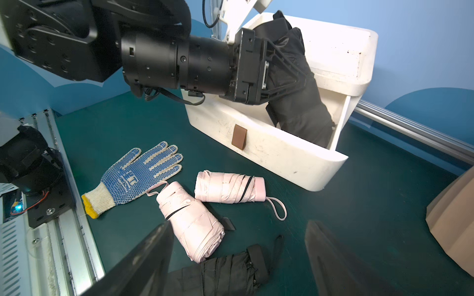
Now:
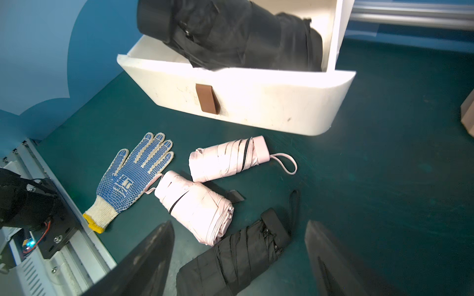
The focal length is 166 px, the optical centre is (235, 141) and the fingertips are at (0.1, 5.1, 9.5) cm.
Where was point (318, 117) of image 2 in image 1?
[316, 178]
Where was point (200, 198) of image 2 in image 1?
[198, 215]
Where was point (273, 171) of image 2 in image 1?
[265, 211]
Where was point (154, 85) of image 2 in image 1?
[199, 113]
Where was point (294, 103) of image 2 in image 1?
[303, 163]
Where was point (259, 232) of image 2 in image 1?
[243, 262]
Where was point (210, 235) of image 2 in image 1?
[199, 252]
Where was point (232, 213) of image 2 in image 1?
[222, 238]
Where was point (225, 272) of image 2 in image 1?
[206, 290]
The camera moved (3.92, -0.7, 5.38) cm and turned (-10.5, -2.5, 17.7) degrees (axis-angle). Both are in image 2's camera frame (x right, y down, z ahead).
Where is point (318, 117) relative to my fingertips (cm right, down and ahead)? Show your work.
Same point in image 1: (316, 178)
Lens distortion: small
With the camera's turn undone = (316, 178) rotated by (10.5, 2.5, -17.7) degrees = (327, 120)
Disparity in x = 327 − 318 = 9 px, too small to triangulate
Estimated depth ≈ 18.1 cm
Right of the camera ≈ 9.0 cm
Down from the camera ≈ -2.4 cm
Offset = (right, down, depth) − fingertips = (9.0, -2.4, 18.1) − (0.1, 5.1, 9.5) = (8.9, -7.5, 8.6) cm
Would closing now pinch that exact spot? no
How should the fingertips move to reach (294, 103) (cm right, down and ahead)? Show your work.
Same point in image 1: (303, 163)
Lens distortion: small, but non-square pixels can throw off triangulation
Estimated depth ≈ 17.3 cm
Right of the camera ≈ 6.1 cm
Down from the camera ≈ -3.7 cm
Offset = (right, down, depth) − fingertips = (6.1, -3.7, 17.3) − (0.1, 5.1, 9.5) = (6.0, -8.8, 7.8) cm
Would closing now pinch that exact spot? no
